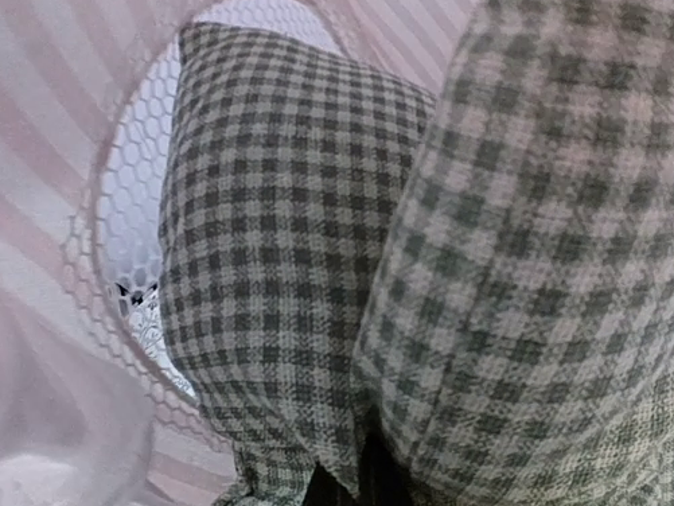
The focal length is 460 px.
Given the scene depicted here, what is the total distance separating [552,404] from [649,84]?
0.187ft

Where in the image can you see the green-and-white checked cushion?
(565,244)

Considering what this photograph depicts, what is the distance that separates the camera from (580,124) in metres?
0.062

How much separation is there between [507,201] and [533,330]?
0.070 feet

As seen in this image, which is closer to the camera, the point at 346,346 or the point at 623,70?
the point at 623,70

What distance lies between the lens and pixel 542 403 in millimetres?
71

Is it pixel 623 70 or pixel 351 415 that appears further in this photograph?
pixel 351 415

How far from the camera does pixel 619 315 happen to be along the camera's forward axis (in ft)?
0.221

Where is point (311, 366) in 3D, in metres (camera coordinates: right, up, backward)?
(-0.005, -0.022, -0.087)

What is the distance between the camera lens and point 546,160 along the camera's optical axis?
0.212ft

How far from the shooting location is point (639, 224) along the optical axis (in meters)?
0.064

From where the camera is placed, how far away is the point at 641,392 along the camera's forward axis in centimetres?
7.5

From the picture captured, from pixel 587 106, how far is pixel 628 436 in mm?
66

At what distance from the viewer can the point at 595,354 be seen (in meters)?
0.069

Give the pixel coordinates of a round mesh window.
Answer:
(135, 203)

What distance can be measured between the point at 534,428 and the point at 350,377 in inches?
1.41

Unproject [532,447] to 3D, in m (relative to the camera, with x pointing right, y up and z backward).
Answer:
(0.035, -0.036, -0.073)

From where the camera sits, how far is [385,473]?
0.253 feet
